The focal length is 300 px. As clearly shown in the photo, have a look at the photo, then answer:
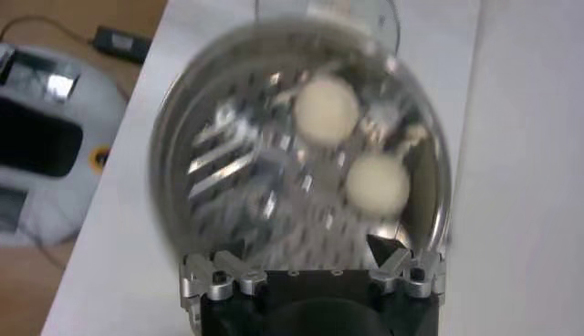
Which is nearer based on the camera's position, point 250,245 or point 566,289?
point 250,245

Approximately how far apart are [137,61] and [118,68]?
0.074 meters

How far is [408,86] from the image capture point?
0.324 metres

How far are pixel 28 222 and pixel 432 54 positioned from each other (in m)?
1.097

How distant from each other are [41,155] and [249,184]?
79.2 centimetres

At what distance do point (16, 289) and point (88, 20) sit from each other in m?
0.979

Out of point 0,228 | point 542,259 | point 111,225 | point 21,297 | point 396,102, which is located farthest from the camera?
point 21,297

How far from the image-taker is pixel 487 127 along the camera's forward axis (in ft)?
1.915

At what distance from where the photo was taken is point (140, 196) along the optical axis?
433 millimetres

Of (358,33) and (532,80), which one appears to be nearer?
(358,33)

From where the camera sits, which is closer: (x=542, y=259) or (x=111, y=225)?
(x=111, y=225)

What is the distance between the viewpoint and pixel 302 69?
36.2cm

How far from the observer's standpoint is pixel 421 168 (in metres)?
0.336

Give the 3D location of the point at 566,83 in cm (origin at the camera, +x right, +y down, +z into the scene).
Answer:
(54.1, -17.9, 59.2)

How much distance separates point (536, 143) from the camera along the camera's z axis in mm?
570

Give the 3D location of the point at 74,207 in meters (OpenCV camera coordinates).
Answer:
(-0.619, 0.096, 0.837)

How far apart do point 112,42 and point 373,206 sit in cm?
120.2

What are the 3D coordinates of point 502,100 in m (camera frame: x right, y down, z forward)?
(0.409, -0.143, 0.586)

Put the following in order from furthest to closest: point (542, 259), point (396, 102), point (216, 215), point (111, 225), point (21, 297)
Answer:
point (21, 297) → point (542, 259) → point (111, 225) → point (396, 102) → point (216, 215)

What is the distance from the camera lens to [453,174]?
0.565m

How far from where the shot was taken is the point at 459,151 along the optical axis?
591 millimetres

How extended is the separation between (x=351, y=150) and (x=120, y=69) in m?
1.114

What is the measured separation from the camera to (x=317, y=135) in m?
0.339
